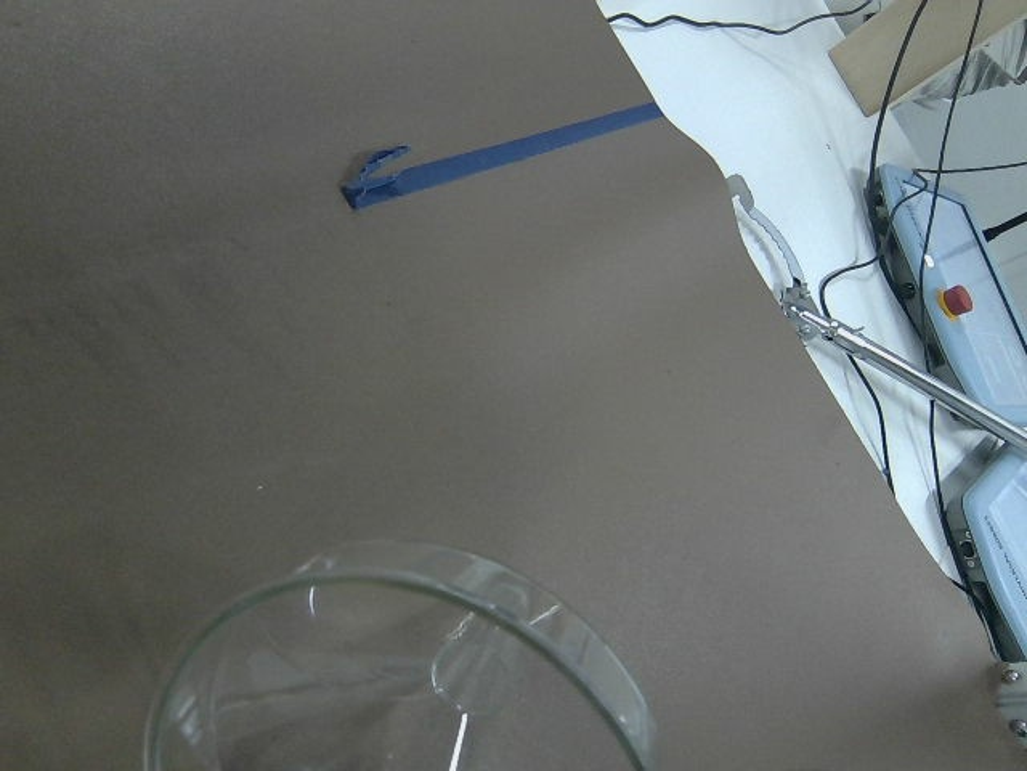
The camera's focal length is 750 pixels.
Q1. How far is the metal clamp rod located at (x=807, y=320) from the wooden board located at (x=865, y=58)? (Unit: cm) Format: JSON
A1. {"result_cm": 47.0}

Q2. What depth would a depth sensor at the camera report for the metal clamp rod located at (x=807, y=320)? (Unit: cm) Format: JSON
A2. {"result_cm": 60.2}

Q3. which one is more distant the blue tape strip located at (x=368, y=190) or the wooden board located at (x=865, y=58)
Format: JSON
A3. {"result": "wooden board"}

